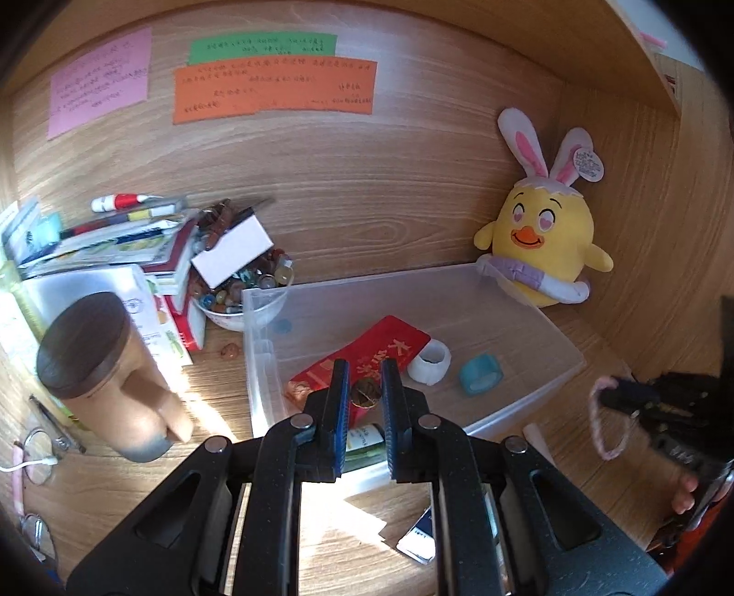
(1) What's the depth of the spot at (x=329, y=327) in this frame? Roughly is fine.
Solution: Relative to the camera, the spot at (x=329, y=327) sits at a depth of 270 mm.
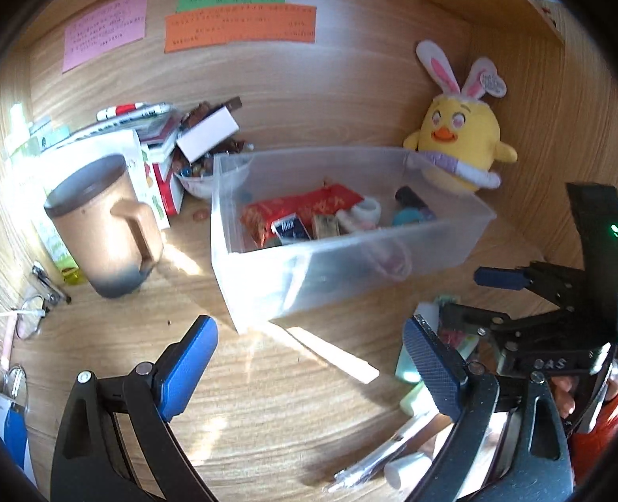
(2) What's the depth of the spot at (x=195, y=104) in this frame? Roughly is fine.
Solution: Relative to the camera, the spot at (x=195, y=104) sits at a depth of 270 mm.
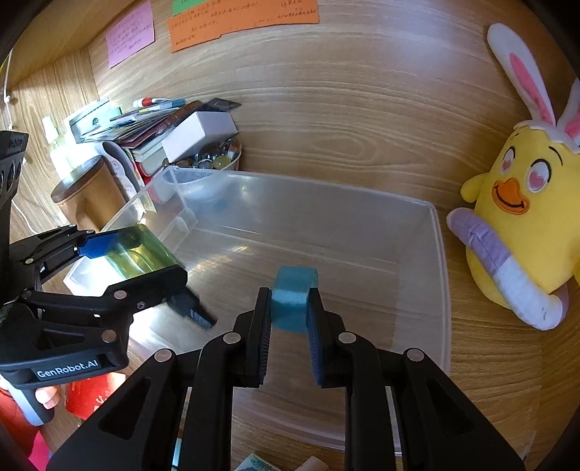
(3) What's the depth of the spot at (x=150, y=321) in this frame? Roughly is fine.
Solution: Relative to the camera, the spot at (x=150, y=321) sits at a depth of 181 mm.
